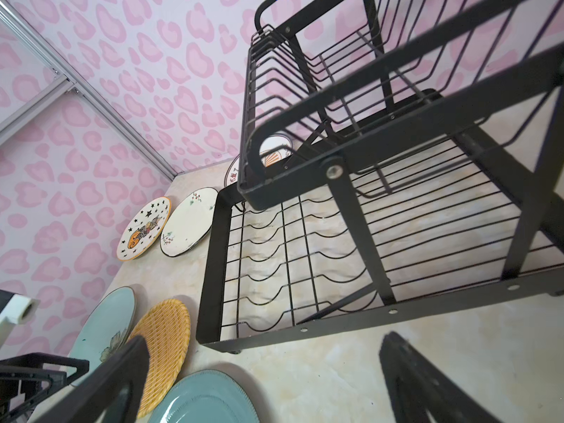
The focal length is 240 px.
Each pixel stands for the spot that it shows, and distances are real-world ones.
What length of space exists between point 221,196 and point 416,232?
0.352m

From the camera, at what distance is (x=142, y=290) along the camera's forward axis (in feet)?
1.806

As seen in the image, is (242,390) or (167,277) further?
(167,277)

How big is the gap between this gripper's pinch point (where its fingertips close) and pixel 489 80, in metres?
0.133

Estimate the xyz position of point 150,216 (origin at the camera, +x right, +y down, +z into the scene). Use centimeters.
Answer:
(-43.0, 1.5, 73.8)

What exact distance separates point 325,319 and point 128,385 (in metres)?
0.213

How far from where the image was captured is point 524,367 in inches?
8.88

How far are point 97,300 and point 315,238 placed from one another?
2.364ft

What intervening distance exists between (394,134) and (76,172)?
85.7cm

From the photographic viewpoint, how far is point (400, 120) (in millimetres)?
111

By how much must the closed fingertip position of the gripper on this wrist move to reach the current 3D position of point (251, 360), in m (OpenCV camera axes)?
(-0.036, 0.149, 0.243)

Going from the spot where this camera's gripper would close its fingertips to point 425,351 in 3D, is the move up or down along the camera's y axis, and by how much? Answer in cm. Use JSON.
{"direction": "down", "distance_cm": 8.5}

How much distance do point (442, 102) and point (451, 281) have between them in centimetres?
24.7

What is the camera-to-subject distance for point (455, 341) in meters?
0.254

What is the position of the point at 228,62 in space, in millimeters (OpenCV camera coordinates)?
(-123, -315, 528)

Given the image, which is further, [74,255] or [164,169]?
[164,169]

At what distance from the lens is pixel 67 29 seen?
1.811 ft

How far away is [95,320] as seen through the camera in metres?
0.541

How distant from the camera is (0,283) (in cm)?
51.2

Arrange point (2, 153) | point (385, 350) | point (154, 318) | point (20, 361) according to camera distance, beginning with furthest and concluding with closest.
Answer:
point (2, 153), point (154, 318), point (20, 361), point (385, 350)

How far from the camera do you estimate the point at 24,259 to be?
21.64 inches

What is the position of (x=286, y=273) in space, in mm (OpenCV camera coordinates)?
(6, 90, 369)

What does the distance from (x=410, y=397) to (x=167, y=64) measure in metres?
0.707

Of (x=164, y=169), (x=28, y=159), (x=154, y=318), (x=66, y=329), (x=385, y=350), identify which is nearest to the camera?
(x=385, y=350)

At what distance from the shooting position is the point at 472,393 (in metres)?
0.229

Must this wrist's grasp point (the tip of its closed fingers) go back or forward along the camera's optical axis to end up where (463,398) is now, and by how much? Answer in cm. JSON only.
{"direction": "back", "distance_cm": 3.1}

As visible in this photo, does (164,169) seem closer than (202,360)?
No
